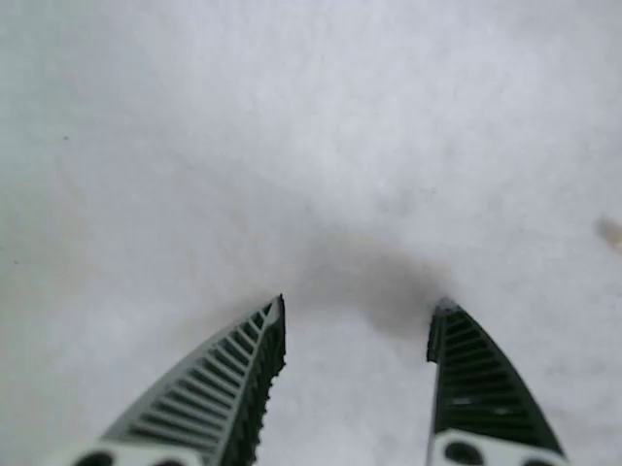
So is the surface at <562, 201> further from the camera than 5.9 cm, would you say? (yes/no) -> Yes.
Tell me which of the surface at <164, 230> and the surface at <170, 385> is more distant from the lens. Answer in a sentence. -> The surface at <164, 230> is further away.
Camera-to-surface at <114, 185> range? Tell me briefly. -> Roughly 12.1 cm from the viewpoint.
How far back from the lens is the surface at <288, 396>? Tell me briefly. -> About 13.6 cm.
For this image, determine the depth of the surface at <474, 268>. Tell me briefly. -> 12.4 cm, roughly.
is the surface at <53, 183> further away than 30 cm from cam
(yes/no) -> No.
